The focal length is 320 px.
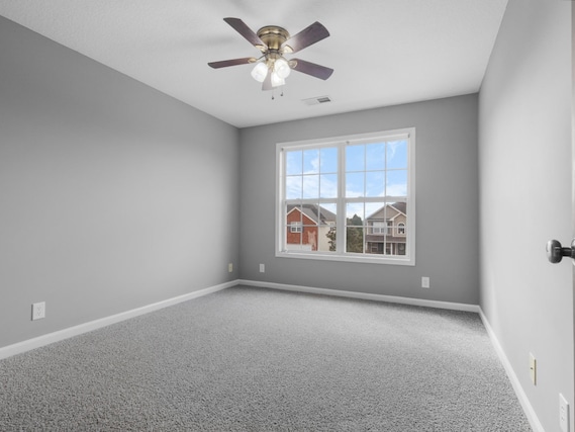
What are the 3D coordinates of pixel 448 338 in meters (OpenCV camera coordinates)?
(1.40, 1.07, 2.77)

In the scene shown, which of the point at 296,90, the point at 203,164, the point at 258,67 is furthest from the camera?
the point at 203,164

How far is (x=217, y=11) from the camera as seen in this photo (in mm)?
2266

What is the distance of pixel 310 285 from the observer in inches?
176

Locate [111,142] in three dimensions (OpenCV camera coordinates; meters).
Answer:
(-1.74, -0.73, 3.14)

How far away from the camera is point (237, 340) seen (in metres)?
2.68

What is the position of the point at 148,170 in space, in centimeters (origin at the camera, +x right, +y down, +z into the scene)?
(-155, -51, 352)

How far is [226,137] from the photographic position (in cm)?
477

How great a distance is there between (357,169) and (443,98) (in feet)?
4.27

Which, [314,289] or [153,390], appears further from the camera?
[314,289]

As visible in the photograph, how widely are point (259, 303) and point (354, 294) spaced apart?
49.5 inches

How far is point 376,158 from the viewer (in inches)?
166

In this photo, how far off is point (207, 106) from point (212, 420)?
3.57m

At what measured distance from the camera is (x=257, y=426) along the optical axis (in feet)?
5.16

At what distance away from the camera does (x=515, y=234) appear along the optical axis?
1.93m

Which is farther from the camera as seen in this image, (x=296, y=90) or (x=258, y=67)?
(x=296, y=90)

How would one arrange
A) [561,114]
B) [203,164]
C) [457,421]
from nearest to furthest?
[561,114] < [457,421] < [203,164]

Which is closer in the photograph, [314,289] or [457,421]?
[457,421]

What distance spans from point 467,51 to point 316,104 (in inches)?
68.5

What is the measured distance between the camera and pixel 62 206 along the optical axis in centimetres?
271

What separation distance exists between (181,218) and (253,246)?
1300 mm

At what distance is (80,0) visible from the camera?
2.16 m

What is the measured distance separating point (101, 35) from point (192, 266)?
2.63m
